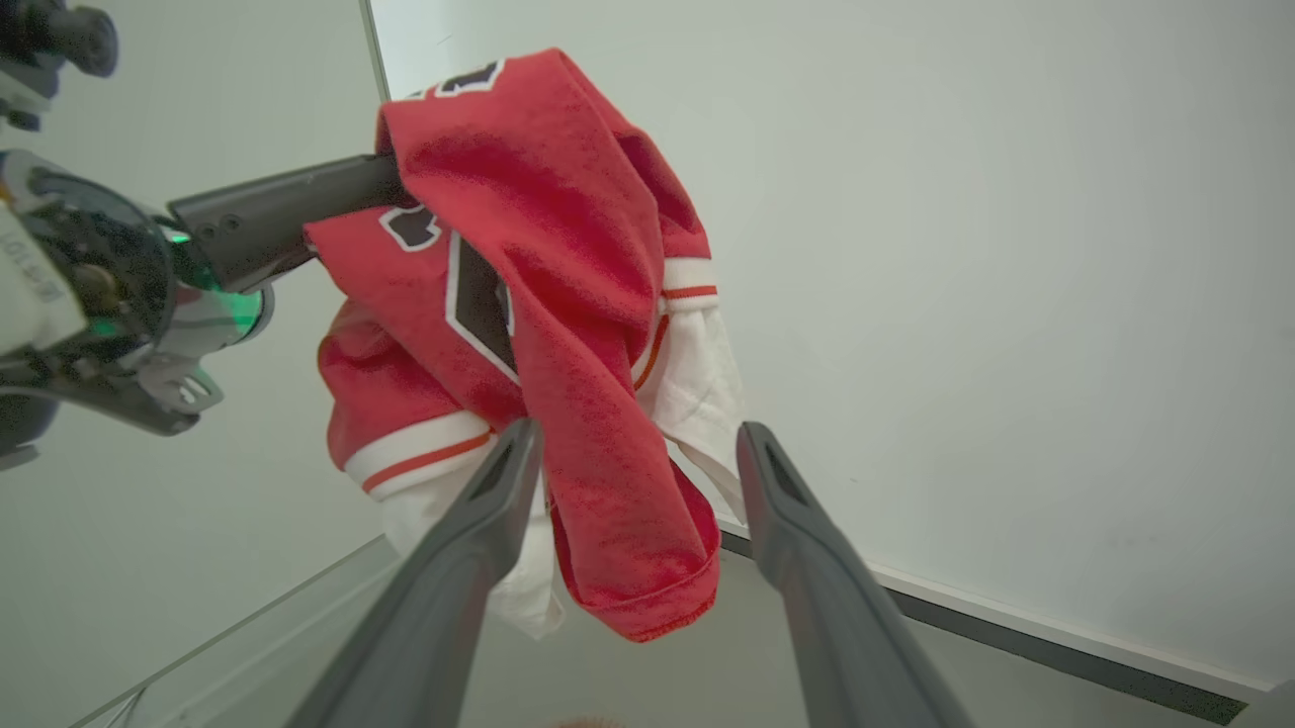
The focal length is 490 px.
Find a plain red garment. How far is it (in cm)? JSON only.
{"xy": [537, 170], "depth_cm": 12.1}
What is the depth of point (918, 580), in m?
0.650
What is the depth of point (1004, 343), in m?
0.493
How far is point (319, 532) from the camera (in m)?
0.720
